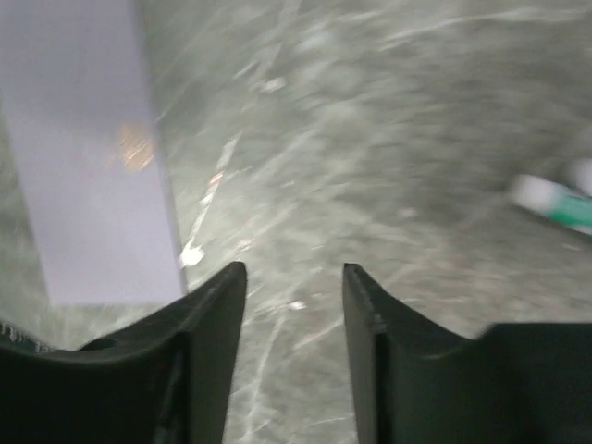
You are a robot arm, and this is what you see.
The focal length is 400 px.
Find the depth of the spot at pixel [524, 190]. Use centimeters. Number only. 21.8
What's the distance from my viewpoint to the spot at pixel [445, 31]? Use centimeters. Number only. 21.8
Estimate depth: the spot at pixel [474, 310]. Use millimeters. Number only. 250
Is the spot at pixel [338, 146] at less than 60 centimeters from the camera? Yes
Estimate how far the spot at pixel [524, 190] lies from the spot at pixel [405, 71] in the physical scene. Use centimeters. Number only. 9.5
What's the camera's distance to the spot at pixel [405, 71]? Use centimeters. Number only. 22.7
